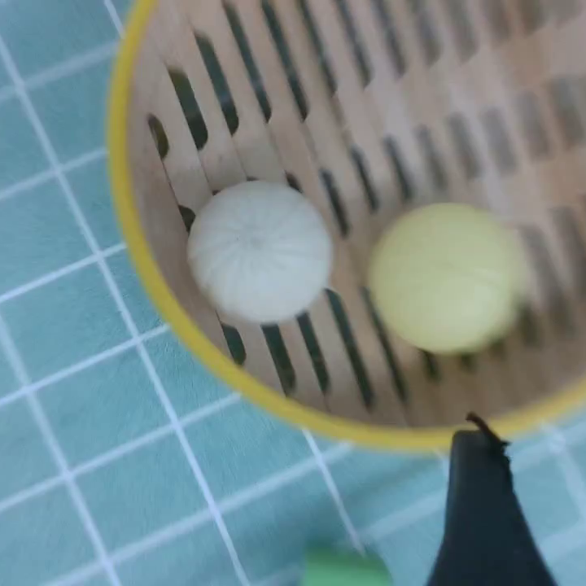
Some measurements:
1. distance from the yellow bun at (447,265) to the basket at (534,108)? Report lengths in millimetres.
About 93 mm
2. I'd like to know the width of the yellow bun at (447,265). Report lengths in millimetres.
About 59 mm
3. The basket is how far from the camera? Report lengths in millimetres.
About 311 mm
